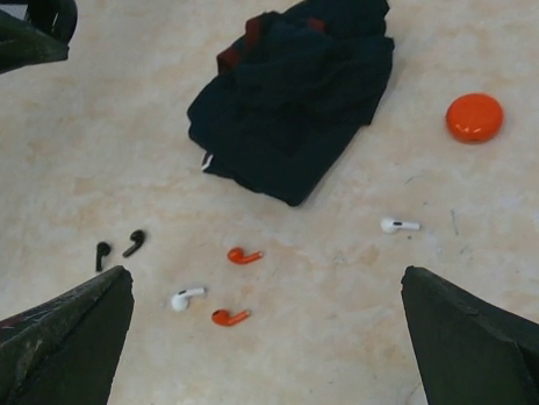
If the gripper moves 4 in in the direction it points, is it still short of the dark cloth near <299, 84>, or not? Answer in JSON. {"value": true}
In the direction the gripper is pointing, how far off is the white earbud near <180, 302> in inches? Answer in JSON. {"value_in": 4.9}
